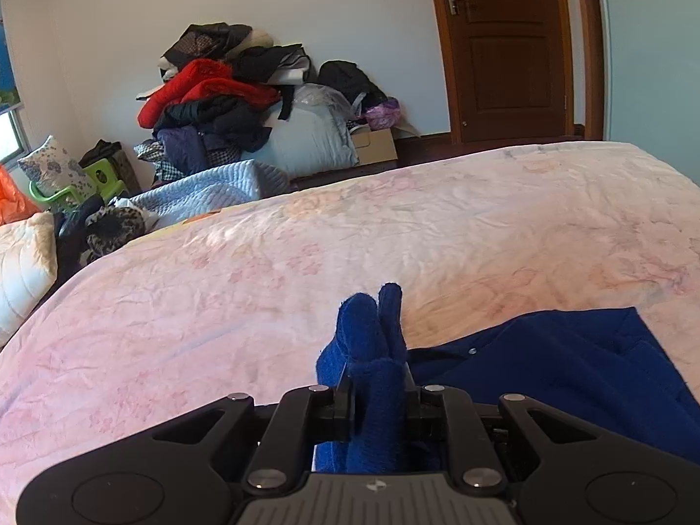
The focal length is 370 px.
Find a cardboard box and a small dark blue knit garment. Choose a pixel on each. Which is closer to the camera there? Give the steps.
Cardboard box: pixel (375, 146), depth ≈ 189.0 cm
Small dark blue knit garment: pixel (566, 373), depth ≈ 24.8 cm
Compare the depths: 24.8 < 189.0
Closer to the camera: small dark blue knit garment
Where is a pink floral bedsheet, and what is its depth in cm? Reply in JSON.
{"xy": [429, 241], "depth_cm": 43.6}
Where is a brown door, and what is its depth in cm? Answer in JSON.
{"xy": [507, 45], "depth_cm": 186.2}
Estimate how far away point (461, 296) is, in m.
0.357
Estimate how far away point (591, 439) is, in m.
0.063
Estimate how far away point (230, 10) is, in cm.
164.9
